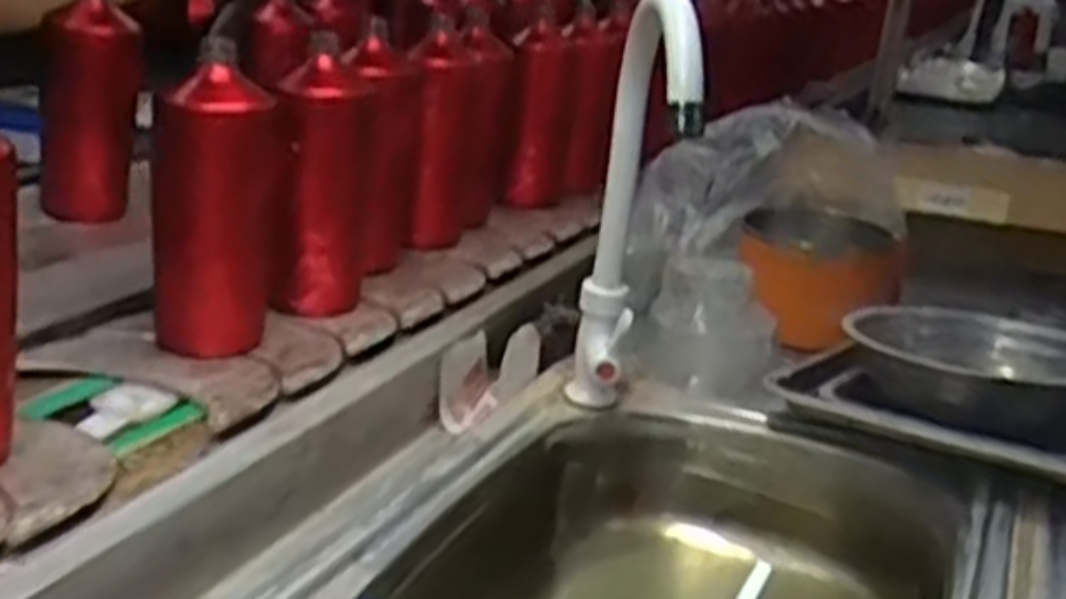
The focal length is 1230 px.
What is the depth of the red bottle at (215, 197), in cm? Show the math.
Opposite edges: (224, 36), (203, 359)
True size ≈ 22.5 cm
Size in the image = √((224 − 203)² + (359 − 36)²) = 324 px
Distance from the camera = focal length × true size ÷ size in the image = 1230 × 22.5 ÷ 324 = 85.4 cm
